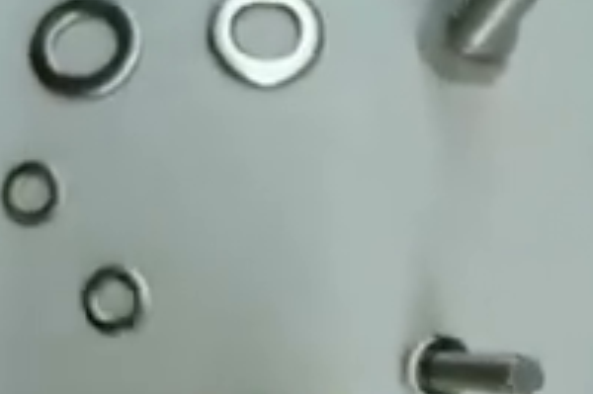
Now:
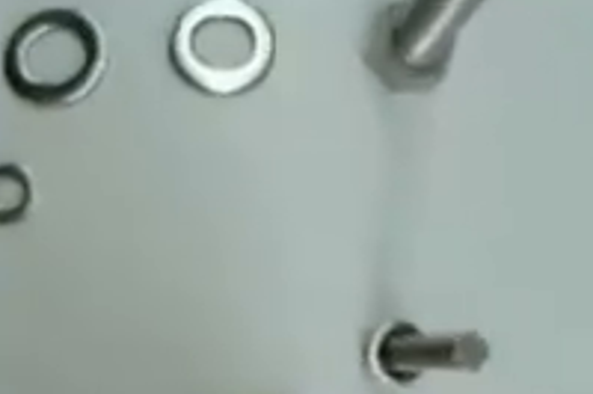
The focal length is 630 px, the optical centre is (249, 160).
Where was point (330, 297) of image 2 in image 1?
[377, 306]
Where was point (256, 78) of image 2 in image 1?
[302, 69]
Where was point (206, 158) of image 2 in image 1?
[245, 154]
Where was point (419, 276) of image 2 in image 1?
[465, 284]
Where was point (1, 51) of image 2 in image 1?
[27, 40]
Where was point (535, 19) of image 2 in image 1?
[591, 9]
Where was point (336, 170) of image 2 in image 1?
[385, 168]
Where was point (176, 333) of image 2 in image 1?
[211, 342]
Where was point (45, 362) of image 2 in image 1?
[70, 372]
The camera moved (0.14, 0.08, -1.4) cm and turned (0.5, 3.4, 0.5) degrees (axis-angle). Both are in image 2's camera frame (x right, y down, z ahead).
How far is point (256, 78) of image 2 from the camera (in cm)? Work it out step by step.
In image 1: (302, 69)
Lens distortion: small
Without the rotation = (302, 69) rotated by (-0.5, -3.4, -0.5) degrees = (264, 75)
Disparity in x = 264 - 256 = 8 px, too small to triangulate
Depth ≈ 20.9 cm
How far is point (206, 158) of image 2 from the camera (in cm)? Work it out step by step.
In image 1: (245, 154)
Lens distortion: small
Without the rotation = (245, 154) rotated by (-0.5, -3.4, -0.5) degrees = (208, 160)
Disparity in x = 208 - 206 = 2 px, too small to triangulate
Depth ≈ 20.0 cm
